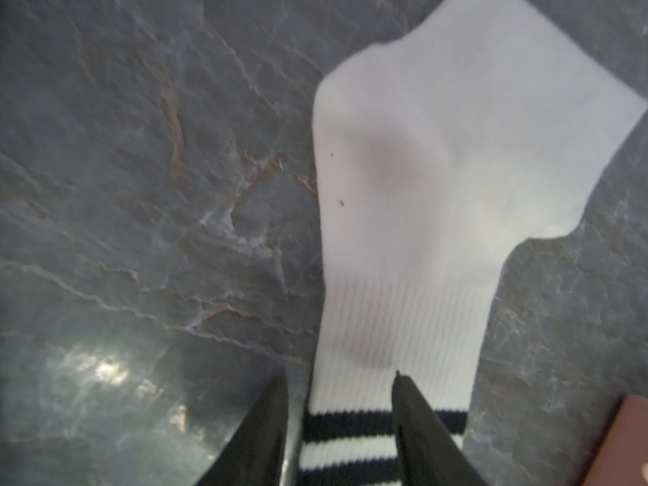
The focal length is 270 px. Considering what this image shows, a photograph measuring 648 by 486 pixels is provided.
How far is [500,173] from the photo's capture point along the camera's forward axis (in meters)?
0.107

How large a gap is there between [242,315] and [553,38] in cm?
16.1

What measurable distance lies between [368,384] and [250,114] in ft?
0.329

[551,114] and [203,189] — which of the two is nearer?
[203,189]

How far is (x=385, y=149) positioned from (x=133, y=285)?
0.299 feet

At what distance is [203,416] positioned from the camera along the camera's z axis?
3.71 inches

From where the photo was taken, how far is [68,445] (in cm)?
8.6

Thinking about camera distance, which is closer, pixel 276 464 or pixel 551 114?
pixel 276 464

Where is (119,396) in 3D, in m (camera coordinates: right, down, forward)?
(-0.063, 0.045, 0.088)

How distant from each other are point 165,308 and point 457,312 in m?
0.108

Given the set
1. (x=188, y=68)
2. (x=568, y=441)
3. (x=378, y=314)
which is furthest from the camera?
(x=568, y=441)

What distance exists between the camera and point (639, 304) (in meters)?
0.141

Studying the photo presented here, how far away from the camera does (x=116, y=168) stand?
0.081 meters

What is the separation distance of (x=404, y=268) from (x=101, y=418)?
0.109 m

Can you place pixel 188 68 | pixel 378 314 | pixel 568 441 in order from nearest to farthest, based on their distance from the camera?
pixel 188 68 < pixel 378 314 < pixel 568 441

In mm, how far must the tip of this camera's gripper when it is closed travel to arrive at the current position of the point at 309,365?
13

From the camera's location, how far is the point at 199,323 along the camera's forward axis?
0.091 meters

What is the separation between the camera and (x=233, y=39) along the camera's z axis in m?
0.084

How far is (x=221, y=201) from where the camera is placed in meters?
0.088

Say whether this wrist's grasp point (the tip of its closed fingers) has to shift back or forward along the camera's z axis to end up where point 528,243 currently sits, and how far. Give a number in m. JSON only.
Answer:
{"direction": "forward", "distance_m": 0.023}

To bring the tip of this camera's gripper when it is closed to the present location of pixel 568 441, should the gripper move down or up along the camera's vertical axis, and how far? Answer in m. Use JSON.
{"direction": "down", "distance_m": 0.048}

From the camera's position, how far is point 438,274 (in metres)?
0.107

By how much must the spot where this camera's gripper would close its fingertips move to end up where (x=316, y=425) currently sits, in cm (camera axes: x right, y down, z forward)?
(-0.6, 1.3, 0.6)

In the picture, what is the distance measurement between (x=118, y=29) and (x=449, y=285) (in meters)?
0.134

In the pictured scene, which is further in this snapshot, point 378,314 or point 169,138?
point 378,314

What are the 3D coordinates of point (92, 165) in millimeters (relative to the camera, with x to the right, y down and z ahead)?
(-65, -21, 80)

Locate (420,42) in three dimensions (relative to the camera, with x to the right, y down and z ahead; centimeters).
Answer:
(3.5, -6.8, 9.7)
